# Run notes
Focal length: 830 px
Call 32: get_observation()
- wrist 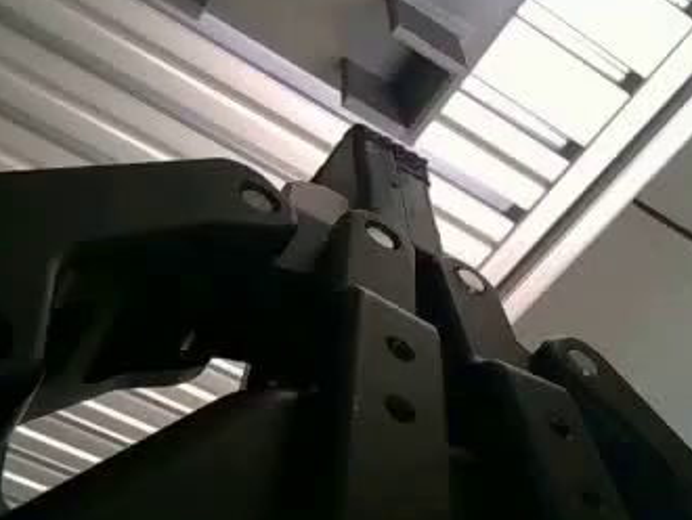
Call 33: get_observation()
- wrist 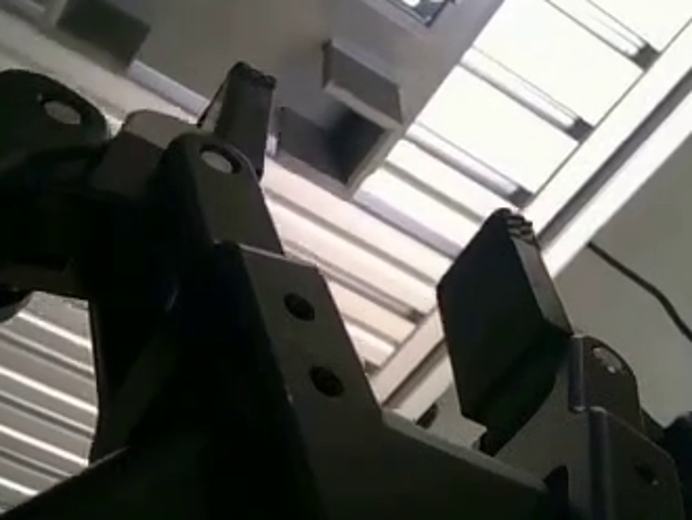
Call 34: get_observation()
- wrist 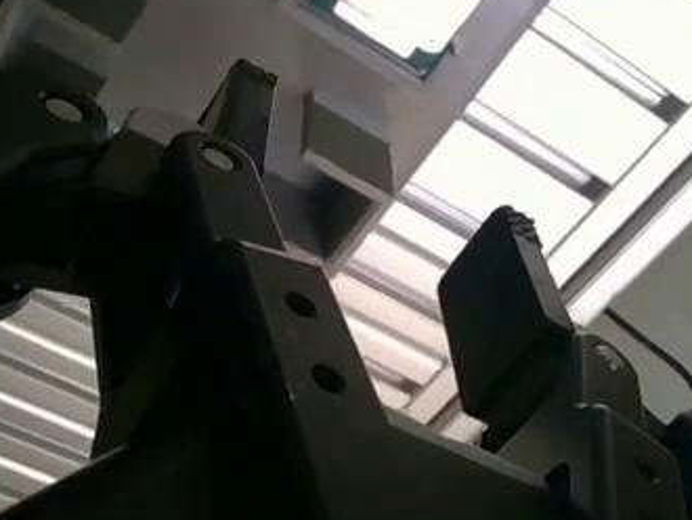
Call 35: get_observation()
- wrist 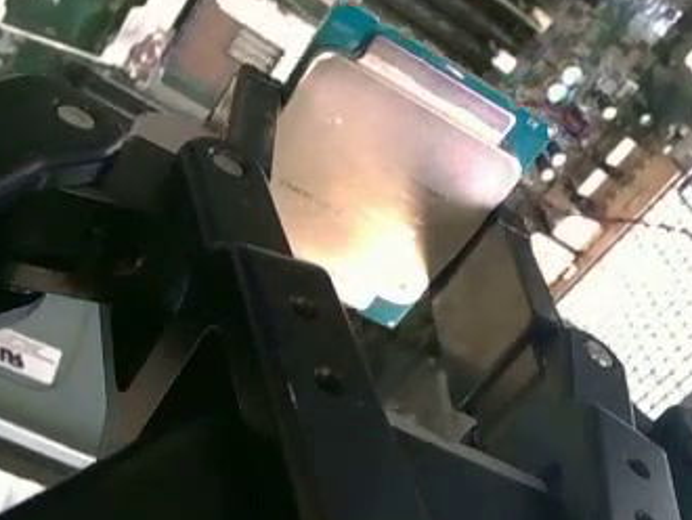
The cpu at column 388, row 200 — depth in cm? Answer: 14.2 cm.
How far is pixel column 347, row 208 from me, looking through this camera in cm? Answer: 14.3 cm.
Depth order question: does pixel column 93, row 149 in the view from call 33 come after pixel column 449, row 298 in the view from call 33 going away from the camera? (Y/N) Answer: N.
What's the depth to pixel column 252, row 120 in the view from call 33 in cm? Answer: 13.0 cm.
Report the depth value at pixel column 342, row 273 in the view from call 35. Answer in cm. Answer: 15.3 cm.
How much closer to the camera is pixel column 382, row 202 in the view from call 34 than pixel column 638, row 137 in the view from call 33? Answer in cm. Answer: 9.4 cm.
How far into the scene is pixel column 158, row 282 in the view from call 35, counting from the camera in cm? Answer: 10.5 cm.
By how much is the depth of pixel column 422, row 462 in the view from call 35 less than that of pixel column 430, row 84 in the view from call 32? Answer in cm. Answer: 23.0 cm.
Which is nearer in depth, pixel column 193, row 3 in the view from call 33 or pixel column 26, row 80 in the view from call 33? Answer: Pixel column 26, row 80 in the view from call 33.
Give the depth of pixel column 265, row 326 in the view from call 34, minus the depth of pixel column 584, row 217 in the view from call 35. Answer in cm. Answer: -26.7 cm.
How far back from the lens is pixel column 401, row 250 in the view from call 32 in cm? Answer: 11.5 cm.
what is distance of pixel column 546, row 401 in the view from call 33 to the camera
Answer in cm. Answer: 11.3 cm.
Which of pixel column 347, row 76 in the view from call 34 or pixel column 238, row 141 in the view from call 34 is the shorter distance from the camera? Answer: Pixel column 238, row 141 in the view from call 34.
